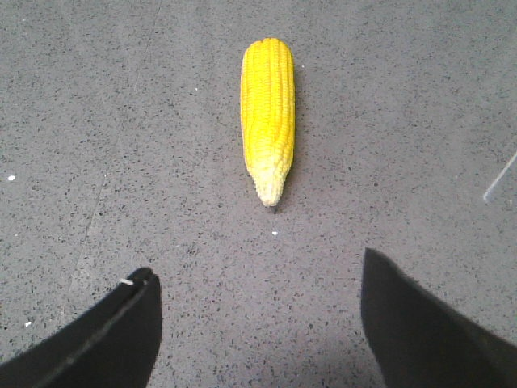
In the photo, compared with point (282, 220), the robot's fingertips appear lower.
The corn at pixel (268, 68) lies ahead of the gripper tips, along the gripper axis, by 28.3 centimetres.
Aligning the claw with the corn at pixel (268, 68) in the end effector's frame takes 0.6 centimetres right and 4.2 centimetres up.
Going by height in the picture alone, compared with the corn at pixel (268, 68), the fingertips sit lower.
